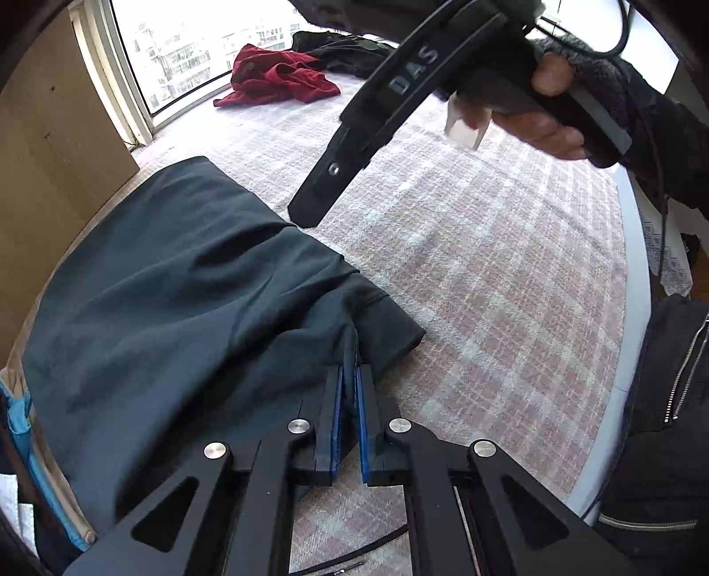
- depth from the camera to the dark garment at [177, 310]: 17.0 cm
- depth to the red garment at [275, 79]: 31.3 cm
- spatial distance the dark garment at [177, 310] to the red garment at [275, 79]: 38.2 cm
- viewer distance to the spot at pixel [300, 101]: 33.3 cm
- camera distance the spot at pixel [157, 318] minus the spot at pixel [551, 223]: -6.8 cm
